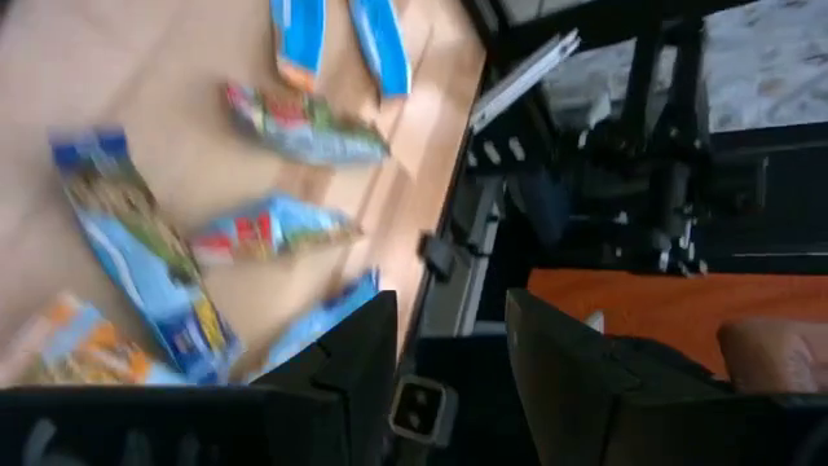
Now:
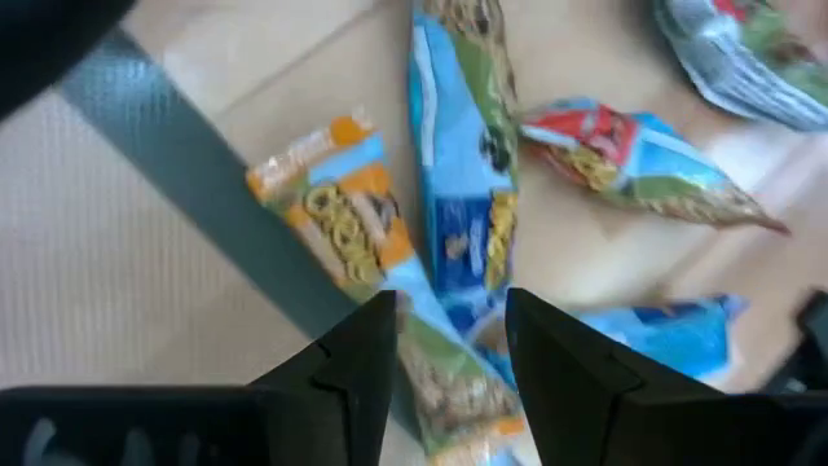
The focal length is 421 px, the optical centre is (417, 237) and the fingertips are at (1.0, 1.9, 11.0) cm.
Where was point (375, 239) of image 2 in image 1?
[121, 372]
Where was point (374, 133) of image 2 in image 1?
[87, 303]
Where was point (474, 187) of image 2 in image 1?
[177, 304]
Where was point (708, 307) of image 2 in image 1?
[362, 283]
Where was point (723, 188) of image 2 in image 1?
[333, 225]
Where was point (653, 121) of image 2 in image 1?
[283, 197]
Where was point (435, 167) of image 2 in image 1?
[145, 303]
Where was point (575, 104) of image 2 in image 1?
[221, 224]
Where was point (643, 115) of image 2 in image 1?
[275, 197]
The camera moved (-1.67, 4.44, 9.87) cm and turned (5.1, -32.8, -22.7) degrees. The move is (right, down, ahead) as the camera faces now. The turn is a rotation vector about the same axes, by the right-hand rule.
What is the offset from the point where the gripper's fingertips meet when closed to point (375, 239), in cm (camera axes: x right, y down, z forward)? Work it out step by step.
Same point in image 1: (121, 372)
Lens distortion: small
Without the rotation = (121, 372) rotated by (-5.1, 32.8, 22.7) degrees = (364, 322)
Parallax in y = 322 − 239 = 83 px
Pixels from centre = 322 − 237 = 85 px
Depth = (focal length × move down − pixels from centre × move ahead) / parallax = (421 × 4.44 − 85 × 9.87) / 83 = (1869.24 − 838.95) / 83 = 1030.29 / 83 = 12.4 cm
Right of the camera = (x − centre x) × depth / focal length = (375 − 417) × 12.4 / 421 = -1.2 cm
Down from the camera = (y − centre y) × depth / focal length = (239 − 237) × 12.4 / 421 = 0.1 cm
From the fingertips = (right, down, depth) − fingertips = (-1.2, 0.1, 12.4) − (1.0, 1.9, 11.0) = (-2.2, -1.8, 1.4) cm
Is that point where the fingertips would close? no
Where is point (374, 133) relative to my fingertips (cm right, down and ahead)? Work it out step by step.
Same point in image 1: (87, 303)
Lens distortion: small
Without the rotation = (87, 303) rotated by (-5.1, 32.8, 22.7) degrees = (366, 260)
Parallax in y = 260 − 133 = 127 px
Pixels from centre = 260 − 237 = 23 px
Depth = (focal length × move down − pixels from centre × move ahead) / parallax = (421 × 4.44 − 23 × 9.87) / 127 = (1869.24 − 227.01) / 127 = 1642.23 / 127 = 12.9 cm
Right of the camera = (x − centre x) × depth / focal length = (374 − 417) × 12.9 / 421 = -1.3 cm
Down from the camera = (y − centre y) × depth / focal length = (133 − 237) × 12.9 / 421 = -3.2 cm
From the fingertips = (right, down, depth) − fingertips = (-1.3, -3.2, 12.9) − (1.0, 1.9, 11.0) = (-2.3, -5.1, 1.9) cm
Is that point where the fingertips would close? no
